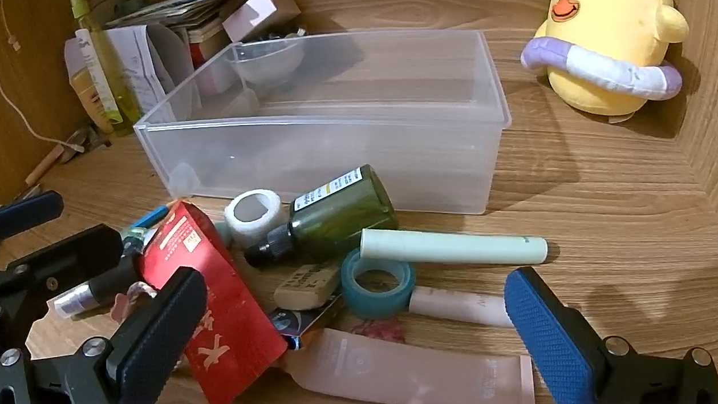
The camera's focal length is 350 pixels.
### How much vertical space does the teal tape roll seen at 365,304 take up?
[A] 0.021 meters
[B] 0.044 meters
[A]

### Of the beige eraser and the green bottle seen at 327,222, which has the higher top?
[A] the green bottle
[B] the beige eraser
[A]

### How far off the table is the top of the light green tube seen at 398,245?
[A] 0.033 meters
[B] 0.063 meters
[A]

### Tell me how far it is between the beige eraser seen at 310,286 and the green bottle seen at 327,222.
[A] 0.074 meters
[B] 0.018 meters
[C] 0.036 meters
[C]

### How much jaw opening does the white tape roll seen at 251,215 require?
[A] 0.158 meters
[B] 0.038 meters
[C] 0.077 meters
[B]

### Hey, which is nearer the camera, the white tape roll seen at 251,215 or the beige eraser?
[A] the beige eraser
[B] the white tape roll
[A]

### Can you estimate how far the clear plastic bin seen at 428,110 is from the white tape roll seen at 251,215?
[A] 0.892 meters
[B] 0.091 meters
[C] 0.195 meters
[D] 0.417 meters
[C]

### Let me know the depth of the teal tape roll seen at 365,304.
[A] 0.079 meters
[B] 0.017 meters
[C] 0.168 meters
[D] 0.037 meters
[C]

